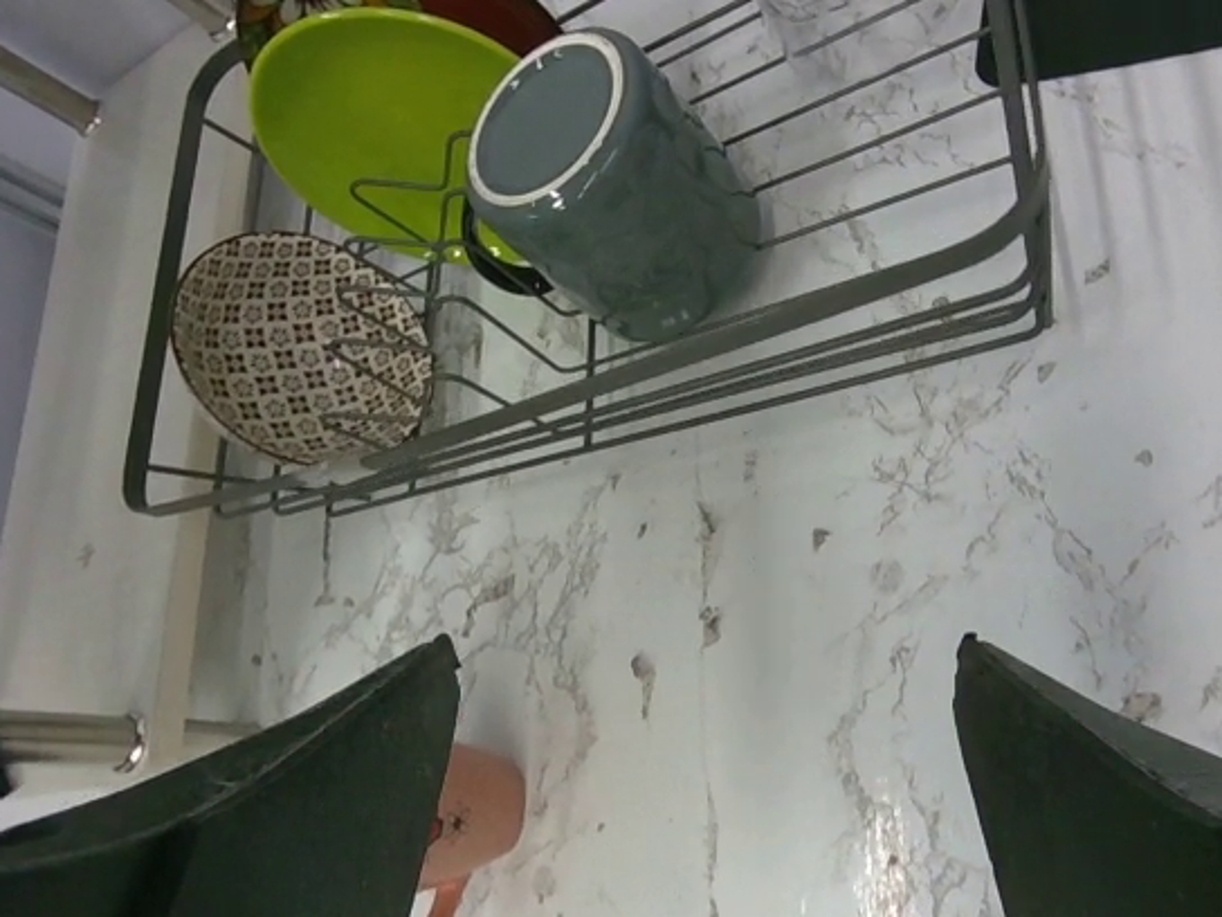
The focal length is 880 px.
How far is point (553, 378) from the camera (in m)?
0.436
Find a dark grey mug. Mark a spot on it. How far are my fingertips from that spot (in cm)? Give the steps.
Where the fingertips would meet: pixel (703, 664), depth ≈ 14.9 cm
Dark grey mug: pixel (618, 180), depth ≈ 30.2 cm
Ahead = object depth - fingertip depth = 30.2 - 14.9 = 15.3 cm
Right of the fingertips ≈ -3.1 cm
Down from the fingertips ≈ -14.5 cm
Total distance = √(ahead² + right² + down²) = √(15.3² + (-3.1)² + (-14.5)²) = 21.3 cm
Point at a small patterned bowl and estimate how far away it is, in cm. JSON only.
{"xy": [304, 351], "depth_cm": 45.1}
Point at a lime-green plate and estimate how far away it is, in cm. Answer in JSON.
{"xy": [371, 104], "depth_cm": 37.2}
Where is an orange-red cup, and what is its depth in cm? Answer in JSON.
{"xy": [463, 832], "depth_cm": 34.7}
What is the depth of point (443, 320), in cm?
48.8
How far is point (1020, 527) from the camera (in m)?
0.308
